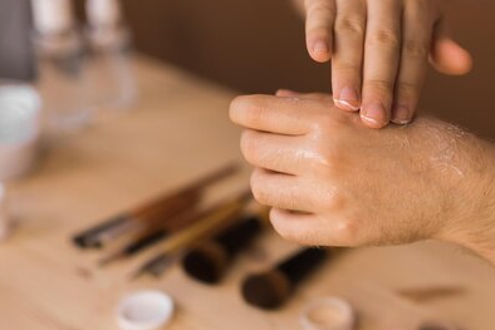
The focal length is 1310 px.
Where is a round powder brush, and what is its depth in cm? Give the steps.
Location: (282, 279)
Opposite edges: (246, 301), (326, 250)
Apparent size = √((326 − 246)² + (301 − 250)²) = 95 px
True size ≈ 5.9 cm
Depth = focal length × true size / apparent size = 1310 × 5.9 / 95 = 81.4 cm
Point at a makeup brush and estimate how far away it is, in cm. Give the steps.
Location: (150, 211)
Opposite edges: (77, 245), (238, 167)
Apparent size = √((238 − 77)² + (245 − 167)²) = 179 px
True size ≈ 12.1 cm
Depth = focal length × true size / apparent size = 1310 × 12.1 / 179 = 88.6 cm
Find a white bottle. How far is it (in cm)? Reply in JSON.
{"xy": [59, 59], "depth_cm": 106.8}
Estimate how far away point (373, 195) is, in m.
0.717
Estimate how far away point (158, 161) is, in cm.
98.5
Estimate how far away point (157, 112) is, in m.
1.071
